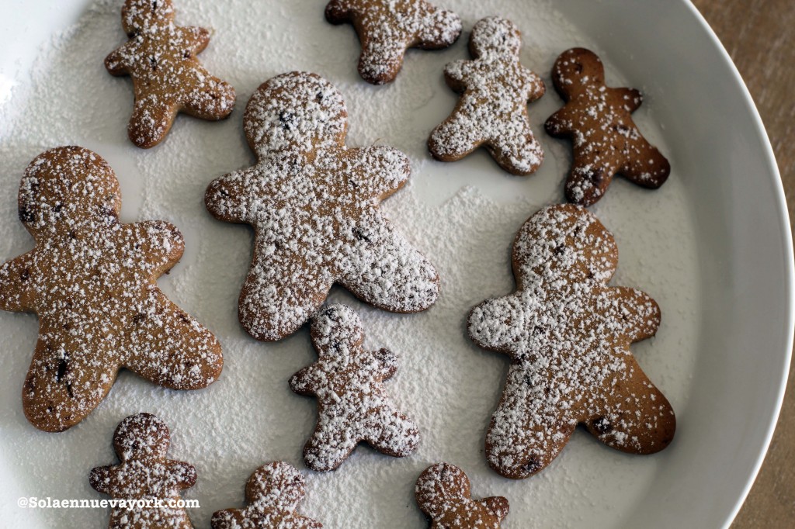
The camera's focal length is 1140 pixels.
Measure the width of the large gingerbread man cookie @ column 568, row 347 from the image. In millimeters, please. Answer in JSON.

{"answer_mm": 60}

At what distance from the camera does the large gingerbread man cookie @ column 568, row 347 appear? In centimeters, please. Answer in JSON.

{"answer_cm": 38.1}

